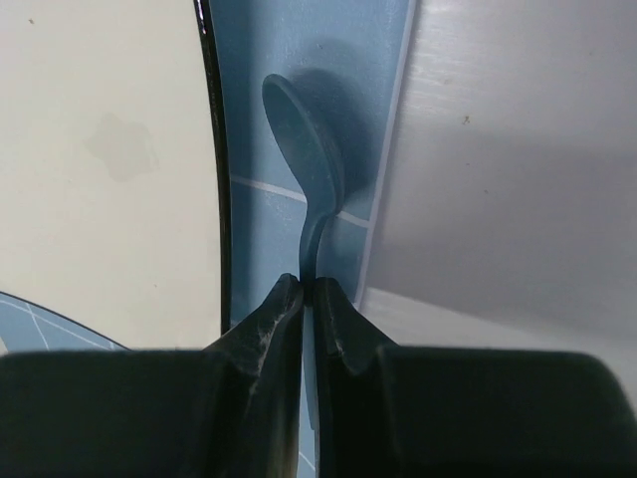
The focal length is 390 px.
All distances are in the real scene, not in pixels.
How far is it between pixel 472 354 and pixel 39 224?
230mm

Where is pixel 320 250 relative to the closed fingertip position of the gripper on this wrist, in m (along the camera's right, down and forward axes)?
(0.004, -0.013, 0.000)

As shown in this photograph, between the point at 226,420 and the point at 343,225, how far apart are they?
4.03 inches

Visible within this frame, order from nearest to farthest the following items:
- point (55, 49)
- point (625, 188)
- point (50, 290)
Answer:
point (625, 188) < point (55, 49) < point (50, 290)

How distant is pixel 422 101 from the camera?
11.0cm

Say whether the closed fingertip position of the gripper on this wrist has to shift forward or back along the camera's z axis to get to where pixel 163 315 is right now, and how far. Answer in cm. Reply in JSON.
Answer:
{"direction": "forward", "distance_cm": 4.4}

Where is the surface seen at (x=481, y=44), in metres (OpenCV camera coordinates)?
(0.042, -0.049, 0.098)

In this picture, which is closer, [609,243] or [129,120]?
[609,243]

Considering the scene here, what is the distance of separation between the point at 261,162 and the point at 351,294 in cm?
6.2

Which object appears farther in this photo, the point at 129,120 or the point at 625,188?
the point at 129,120

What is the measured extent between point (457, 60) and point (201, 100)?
75 mm

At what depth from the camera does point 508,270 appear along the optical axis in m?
0.126

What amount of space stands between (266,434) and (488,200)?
0.302ft

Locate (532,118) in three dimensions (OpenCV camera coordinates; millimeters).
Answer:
(57, -31, 102)

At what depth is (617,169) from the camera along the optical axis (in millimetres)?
100

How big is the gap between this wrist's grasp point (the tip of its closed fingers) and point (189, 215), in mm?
53

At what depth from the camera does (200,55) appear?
112 mm

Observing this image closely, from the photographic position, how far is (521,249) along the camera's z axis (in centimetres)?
12.1

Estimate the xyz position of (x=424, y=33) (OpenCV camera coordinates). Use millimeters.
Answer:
(28, -53, 102)

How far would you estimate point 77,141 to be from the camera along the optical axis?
6.17 inches

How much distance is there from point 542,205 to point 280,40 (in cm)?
9.1

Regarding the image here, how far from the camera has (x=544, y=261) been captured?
0.120m

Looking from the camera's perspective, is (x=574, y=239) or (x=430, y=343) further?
(x=430, y=343)

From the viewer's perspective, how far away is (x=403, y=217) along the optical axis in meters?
0.131

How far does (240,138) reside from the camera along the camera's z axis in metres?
0.138

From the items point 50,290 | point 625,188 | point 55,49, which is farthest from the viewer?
point 50,290

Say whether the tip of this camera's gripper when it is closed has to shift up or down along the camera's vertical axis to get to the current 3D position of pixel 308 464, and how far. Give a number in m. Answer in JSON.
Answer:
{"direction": "down", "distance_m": 0.116}
